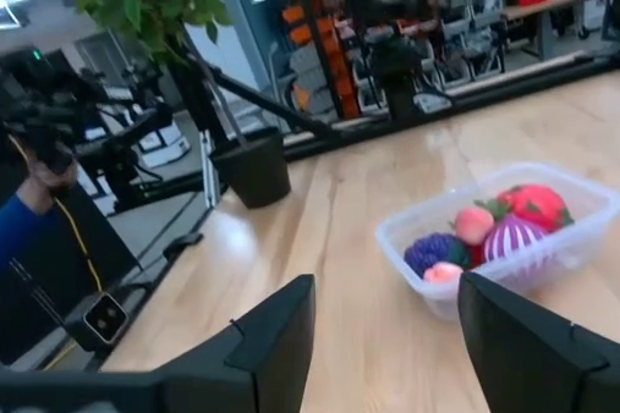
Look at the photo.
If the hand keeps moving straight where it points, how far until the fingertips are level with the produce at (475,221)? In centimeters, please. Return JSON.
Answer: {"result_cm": 19.5}
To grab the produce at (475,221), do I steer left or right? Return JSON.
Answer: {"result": "right"}
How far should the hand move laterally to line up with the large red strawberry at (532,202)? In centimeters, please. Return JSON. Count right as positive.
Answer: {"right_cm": 14.2}
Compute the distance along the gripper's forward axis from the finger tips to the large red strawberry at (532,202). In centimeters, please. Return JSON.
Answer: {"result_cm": 21.5}
